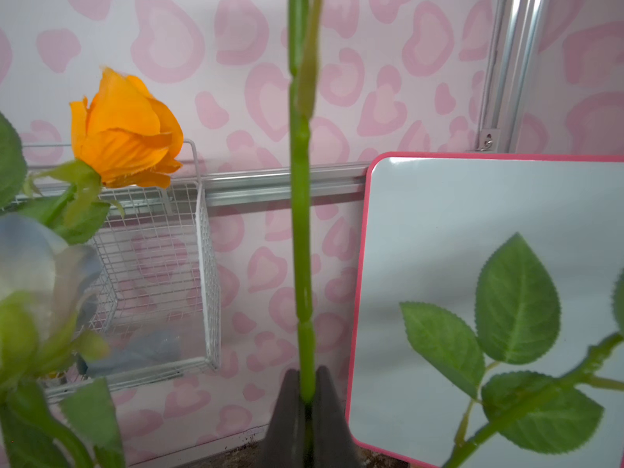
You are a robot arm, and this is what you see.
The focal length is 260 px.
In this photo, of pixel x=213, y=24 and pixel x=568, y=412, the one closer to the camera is pixel x=568, y=412.
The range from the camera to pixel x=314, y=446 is 66 millimeters.
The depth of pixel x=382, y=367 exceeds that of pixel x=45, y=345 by 234 millimeters.
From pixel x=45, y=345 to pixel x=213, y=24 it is 299 millimeters.
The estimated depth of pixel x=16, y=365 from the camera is 87 millimeters.
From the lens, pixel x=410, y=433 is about 328 millimeters away.
